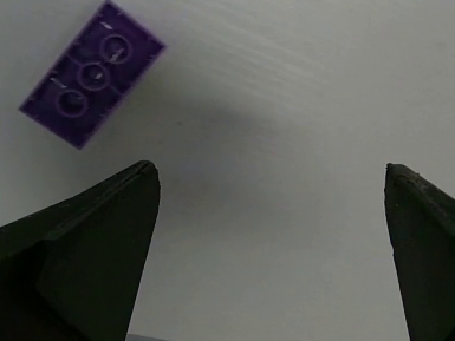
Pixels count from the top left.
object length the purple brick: 6.2 cm
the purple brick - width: 3.1 cm
